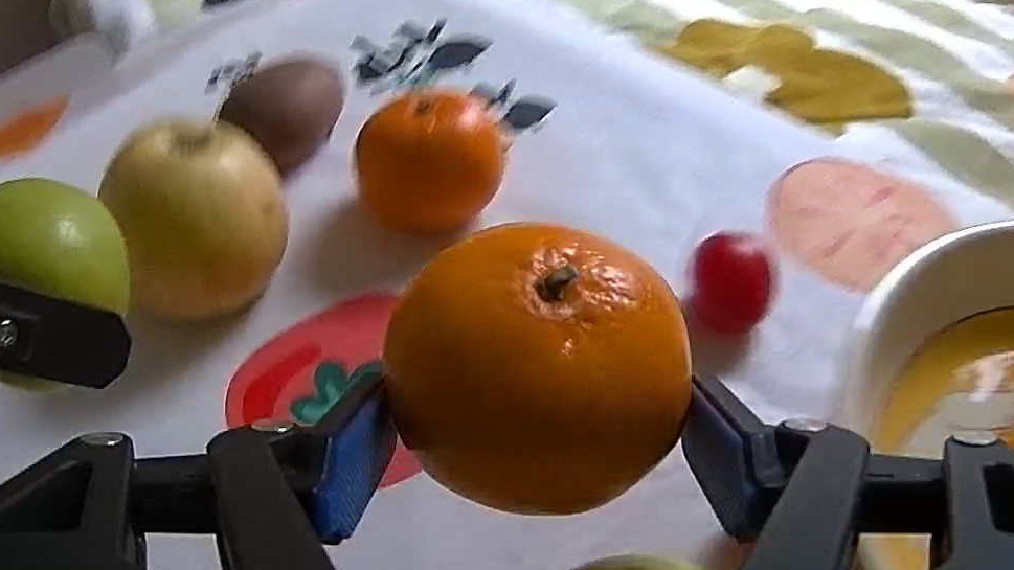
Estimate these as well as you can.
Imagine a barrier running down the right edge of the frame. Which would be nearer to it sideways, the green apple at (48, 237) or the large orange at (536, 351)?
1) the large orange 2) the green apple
1)
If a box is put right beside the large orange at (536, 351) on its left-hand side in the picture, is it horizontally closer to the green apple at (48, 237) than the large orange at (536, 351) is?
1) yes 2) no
1)
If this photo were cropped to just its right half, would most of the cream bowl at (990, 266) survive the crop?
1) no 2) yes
2)
